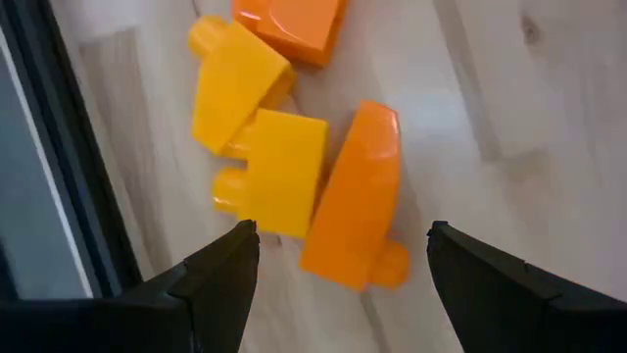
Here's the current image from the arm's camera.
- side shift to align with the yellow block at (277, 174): 1.2 inches left.
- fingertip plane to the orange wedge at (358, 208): 2.1 inches.
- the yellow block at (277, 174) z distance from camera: 6.6 inches.
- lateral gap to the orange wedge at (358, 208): 0.4 inches right.
